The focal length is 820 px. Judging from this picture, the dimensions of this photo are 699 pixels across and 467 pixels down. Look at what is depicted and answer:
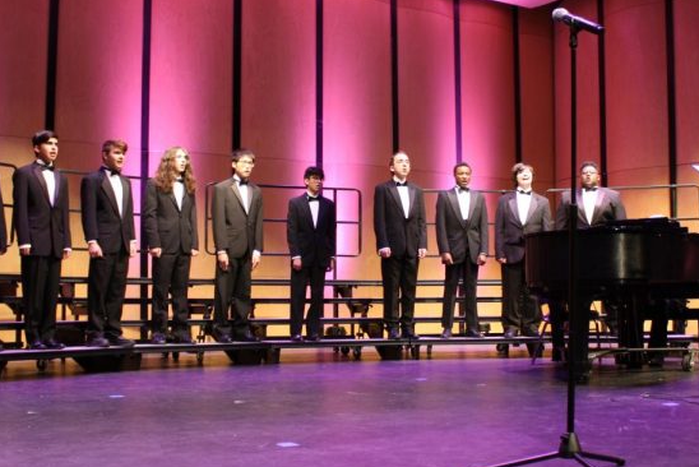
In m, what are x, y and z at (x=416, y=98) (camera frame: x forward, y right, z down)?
(10.14, 0.83, -1.66)

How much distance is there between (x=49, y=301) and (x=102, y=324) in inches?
16.8

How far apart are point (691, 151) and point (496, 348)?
3.77 m

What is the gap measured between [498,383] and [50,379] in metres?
2.71

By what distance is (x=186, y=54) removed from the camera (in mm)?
9147

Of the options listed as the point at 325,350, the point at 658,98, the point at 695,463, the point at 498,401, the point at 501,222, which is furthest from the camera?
the point at 658,98

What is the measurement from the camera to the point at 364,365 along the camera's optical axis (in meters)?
5.92

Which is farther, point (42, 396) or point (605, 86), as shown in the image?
point (605, 86)

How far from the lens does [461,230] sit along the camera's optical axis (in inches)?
263

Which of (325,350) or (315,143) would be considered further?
(315,143)

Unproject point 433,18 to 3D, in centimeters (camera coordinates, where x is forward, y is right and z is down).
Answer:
(1032, 105, -269)

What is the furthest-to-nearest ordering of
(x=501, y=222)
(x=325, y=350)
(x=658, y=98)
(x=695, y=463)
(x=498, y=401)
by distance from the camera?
(x=658, y=98)
(x=325, y=350)
(x=501, y=222)
(x=498, y=401)
(x=695, y=463)

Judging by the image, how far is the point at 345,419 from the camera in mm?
3240

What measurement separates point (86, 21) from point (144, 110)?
1.05m

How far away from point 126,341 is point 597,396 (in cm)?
337

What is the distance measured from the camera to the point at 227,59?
367 inches

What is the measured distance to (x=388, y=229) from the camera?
6.69m

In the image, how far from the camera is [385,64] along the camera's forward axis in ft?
32.9

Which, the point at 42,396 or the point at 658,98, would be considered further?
the point at 658,98

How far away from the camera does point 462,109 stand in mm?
10396

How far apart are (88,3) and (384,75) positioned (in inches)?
133

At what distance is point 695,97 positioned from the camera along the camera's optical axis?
360 inches

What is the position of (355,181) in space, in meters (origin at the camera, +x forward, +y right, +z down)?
(9.69, 0.07, -0.61)
